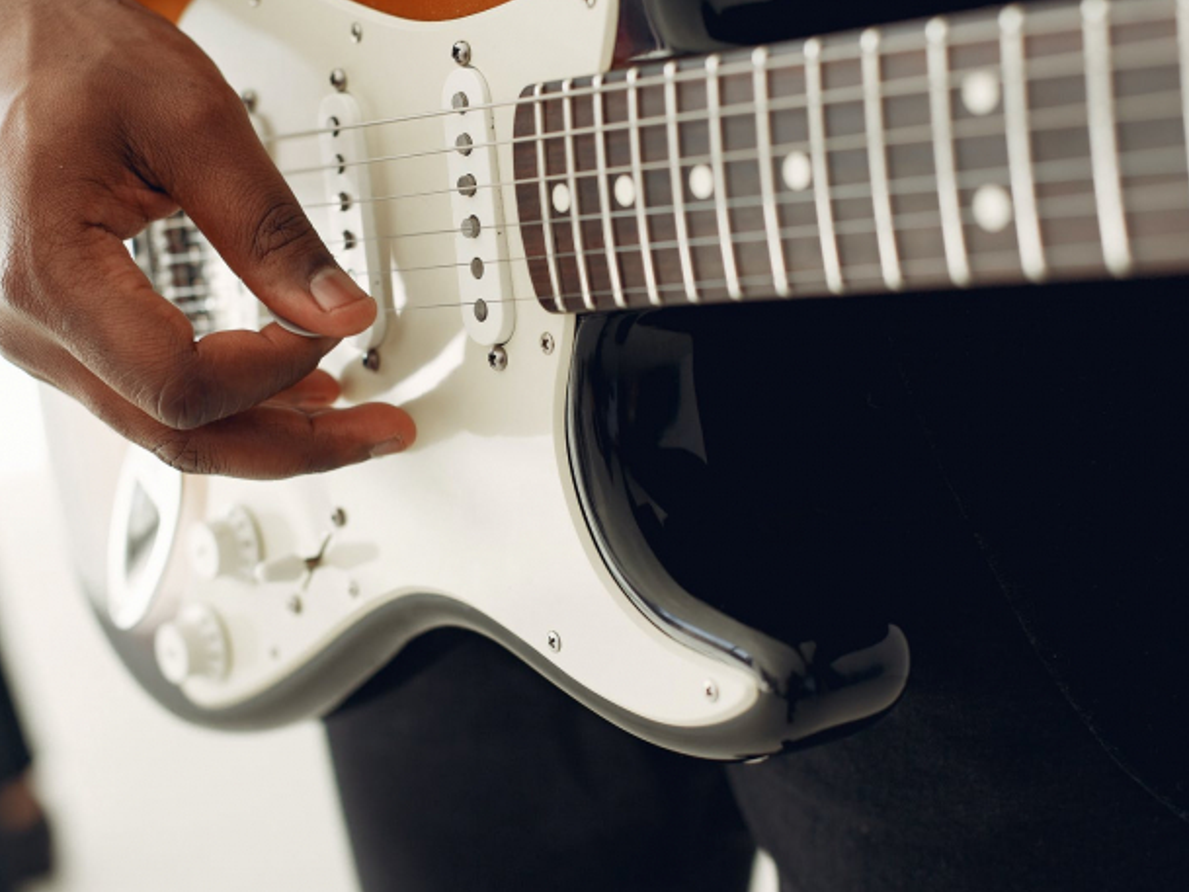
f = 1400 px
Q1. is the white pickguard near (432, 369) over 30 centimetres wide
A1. no

